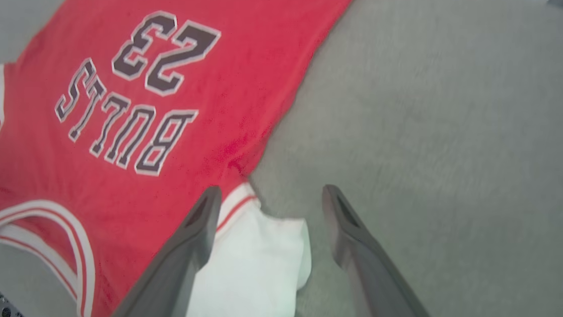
how much further back is the spot at pixel (x=76, y=154) compared to the spot at pixel (x=458, y=231)
In cm, please.
Answer:
Approx. 4.3 cm
Between the spot at pixel (x=429, y=184) and the spot at pixel (x=26, y=233), what's closest to the camera?
Answer:
The spot at pixel (x=429, y=184)
Could you work out the distance between the spot at pixel (x=342, y=116) and the spot at pixel (x=458, y=231) in cm?
Answer:
Approx. 12.1 cm
How far off is the spot at pixel (x=3, y=48) from whoever took this picture in cm?
Answer:
Approx. 30.6 cm
What's the camera's distance to the spot at pixel (x=495, y=234) in cm?
Answer:
Approx. 18.5 cm
the depth at the spot at pixel (x=342, y=116) in cm?
Answer:
Approx. 21.7 cm
What's the distance between the spot at pixel (x=76, y=154) and the spot at pixel (x=26, y=233) in cm?
Answer:
Approx. 9.7 cm
